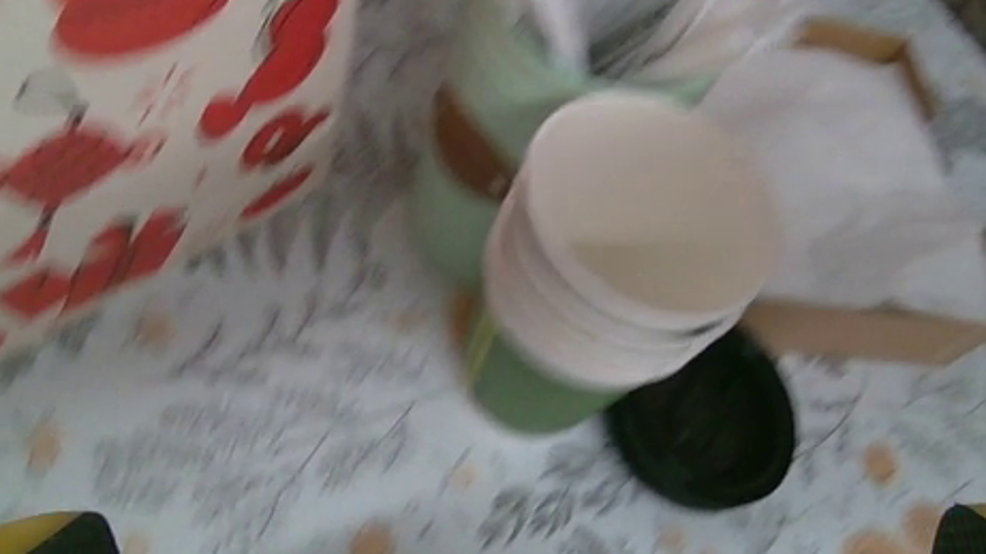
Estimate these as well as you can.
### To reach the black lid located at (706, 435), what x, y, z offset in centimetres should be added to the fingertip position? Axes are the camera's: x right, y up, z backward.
(9.1, -5.5, -29.3)

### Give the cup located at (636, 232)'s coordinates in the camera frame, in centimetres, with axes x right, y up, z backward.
(4.2, 0.4, -27.1)

